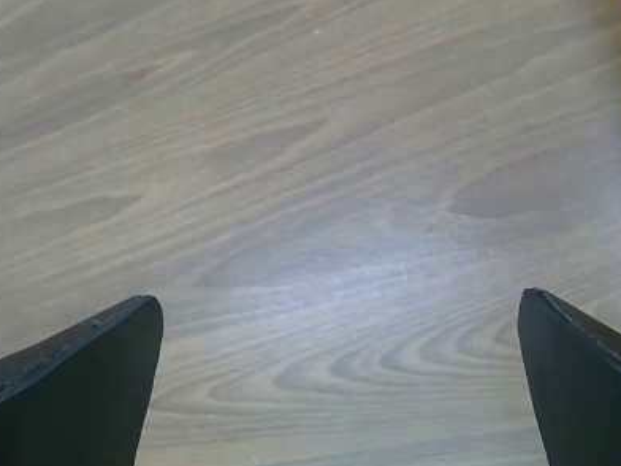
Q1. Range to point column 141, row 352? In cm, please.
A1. About 13.9 centimeters

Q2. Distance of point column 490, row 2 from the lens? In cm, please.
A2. About 31.2 centimeters

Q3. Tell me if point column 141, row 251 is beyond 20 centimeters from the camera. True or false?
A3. True

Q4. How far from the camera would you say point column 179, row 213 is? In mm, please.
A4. About 390 millimeters

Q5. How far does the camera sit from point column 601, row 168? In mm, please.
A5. About 281 millimeters

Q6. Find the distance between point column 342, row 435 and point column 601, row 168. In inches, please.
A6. About 7.3 inches

